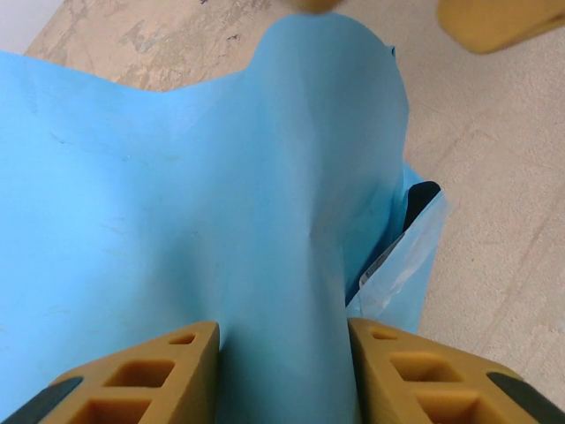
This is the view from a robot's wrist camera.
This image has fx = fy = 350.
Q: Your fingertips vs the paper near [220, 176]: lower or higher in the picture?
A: Lower
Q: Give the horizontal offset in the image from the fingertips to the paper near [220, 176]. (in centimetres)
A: Left by 1.9 cm
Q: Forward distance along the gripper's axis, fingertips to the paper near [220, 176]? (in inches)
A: 1.3 in
